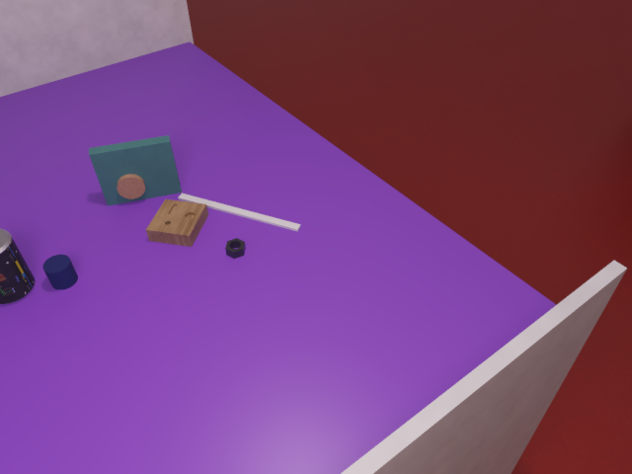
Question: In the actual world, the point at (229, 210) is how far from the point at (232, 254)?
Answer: 127 mm

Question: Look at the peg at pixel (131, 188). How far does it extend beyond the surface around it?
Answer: 11 mm

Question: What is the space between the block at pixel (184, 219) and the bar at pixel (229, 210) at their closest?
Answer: 20 mm

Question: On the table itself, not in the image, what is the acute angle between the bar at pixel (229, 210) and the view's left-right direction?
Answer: 22°

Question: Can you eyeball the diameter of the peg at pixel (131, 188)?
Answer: 52 mm

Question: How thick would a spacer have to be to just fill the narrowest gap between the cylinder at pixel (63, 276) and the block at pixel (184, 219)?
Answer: 135 mm

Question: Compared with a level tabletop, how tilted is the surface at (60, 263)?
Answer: 1°

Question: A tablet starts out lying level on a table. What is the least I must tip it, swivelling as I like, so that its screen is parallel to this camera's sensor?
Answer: 47°

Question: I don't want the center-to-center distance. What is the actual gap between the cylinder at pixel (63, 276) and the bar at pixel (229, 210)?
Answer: 246 mm

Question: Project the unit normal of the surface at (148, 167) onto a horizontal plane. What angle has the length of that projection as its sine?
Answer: 90°

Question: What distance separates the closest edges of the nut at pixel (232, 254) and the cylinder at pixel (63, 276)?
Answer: 257 mm

